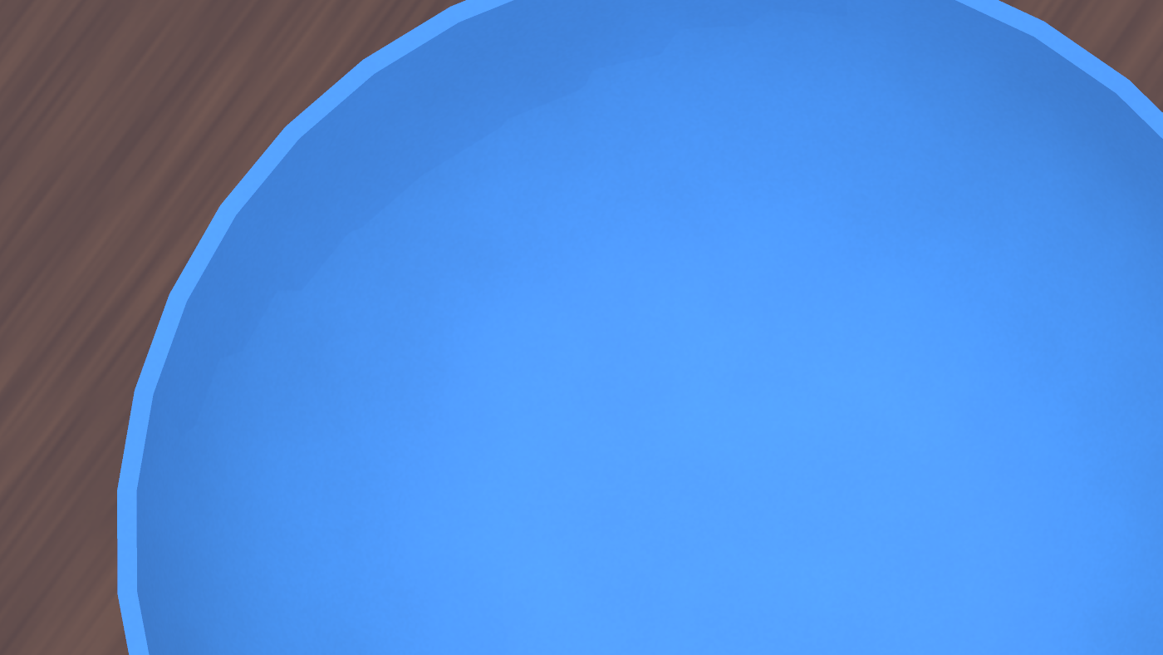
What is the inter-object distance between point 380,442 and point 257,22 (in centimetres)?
8.4

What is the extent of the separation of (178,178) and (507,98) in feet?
0.227

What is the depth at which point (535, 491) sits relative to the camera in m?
0.741

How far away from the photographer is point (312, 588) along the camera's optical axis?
72.4 centimetres

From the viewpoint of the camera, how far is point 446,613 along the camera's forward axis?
2.410 ft

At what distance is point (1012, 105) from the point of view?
0.719 meters

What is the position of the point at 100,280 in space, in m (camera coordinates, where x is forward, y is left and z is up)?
(0.762, 0.081, 0.008)

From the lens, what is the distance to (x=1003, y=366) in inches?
28.99

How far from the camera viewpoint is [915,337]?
2.435ft

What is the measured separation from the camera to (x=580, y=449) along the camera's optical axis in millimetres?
743

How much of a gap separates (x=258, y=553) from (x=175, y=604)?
0.024 meters

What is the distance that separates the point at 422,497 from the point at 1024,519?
98 millimetres

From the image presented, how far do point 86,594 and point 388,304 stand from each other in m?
0.070

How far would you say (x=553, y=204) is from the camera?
74.0 centimetres

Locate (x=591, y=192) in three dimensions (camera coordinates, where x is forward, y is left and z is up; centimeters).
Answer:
(74.0, -0.2, 2.2)

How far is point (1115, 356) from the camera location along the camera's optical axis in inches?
28.52

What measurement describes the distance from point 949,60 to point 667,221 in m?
0.057

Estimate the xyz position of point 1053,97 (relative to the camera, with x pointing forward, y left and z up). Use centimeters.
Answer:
(71.2, -7.4, 3.6)
